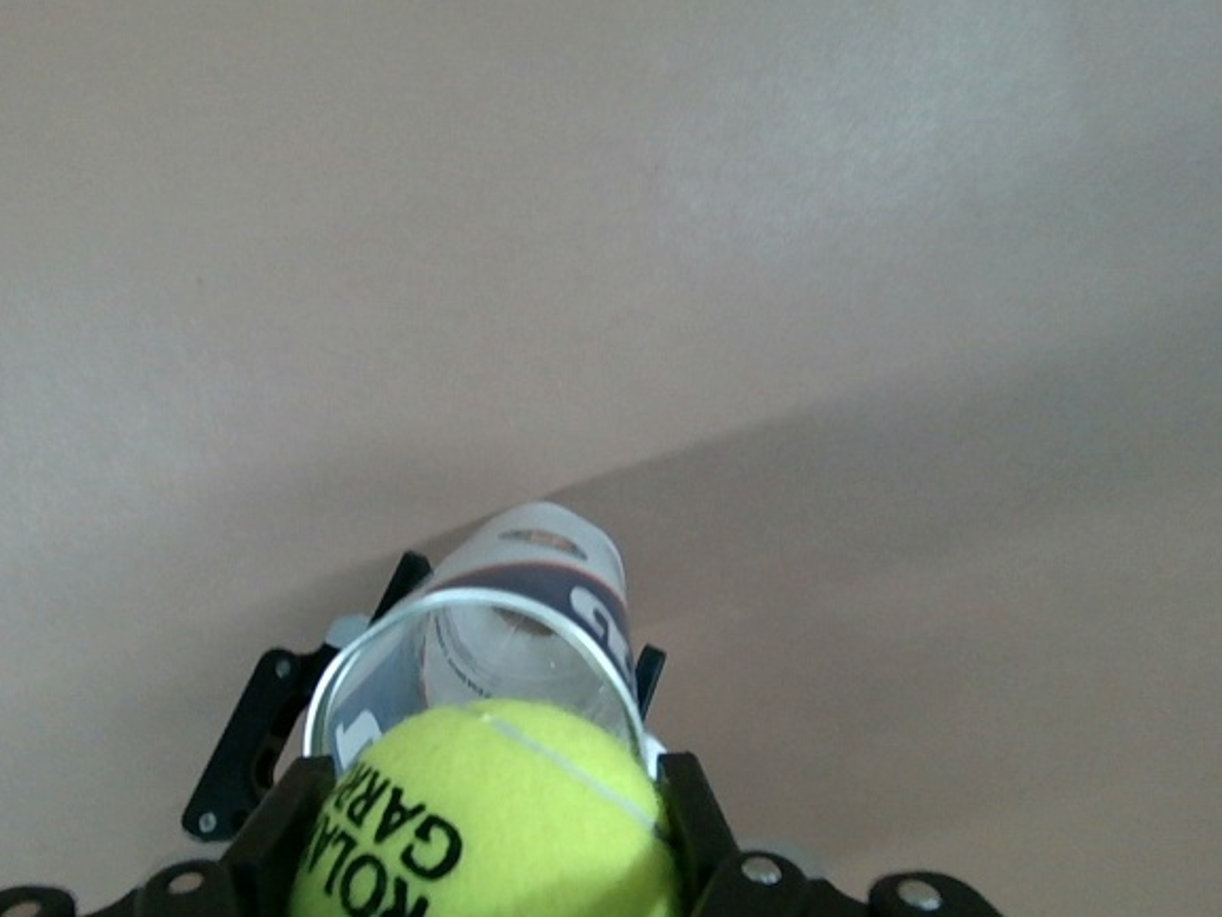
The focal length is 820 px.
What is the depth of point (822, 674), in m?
0.387
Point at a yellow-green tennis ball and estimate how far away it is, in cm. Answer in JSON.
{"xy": [490, 852], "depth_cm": 10.8}
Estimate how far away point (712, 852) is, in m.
0.118
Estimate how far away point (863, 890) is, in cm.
40.7
